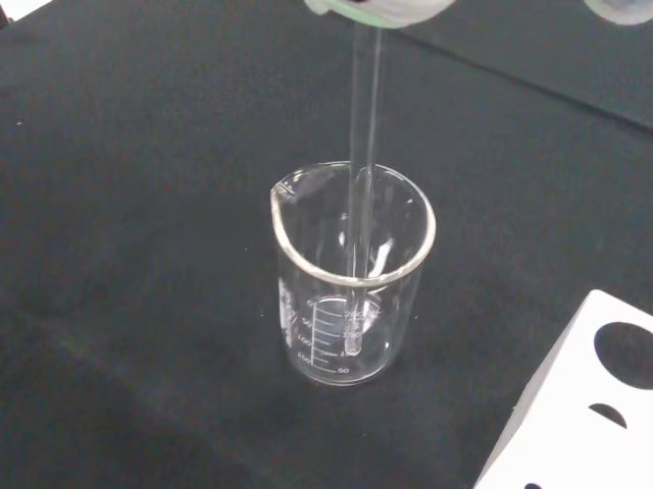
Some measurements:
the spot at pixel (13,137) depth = 41.7 cm
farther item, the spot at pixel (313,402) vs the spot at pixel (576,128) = The spot at pixel (576,128)
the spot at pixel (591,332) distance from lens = 24.4 cm
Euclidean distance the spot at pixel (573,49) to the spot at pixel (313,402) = 37.6 cm
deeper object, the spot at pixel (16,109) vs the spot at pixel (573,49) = The spot at pixel (573,49)
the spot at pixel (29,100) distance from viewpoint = 44.1 cm
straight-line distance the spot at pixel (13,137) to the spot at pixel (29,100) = 3.8 cm
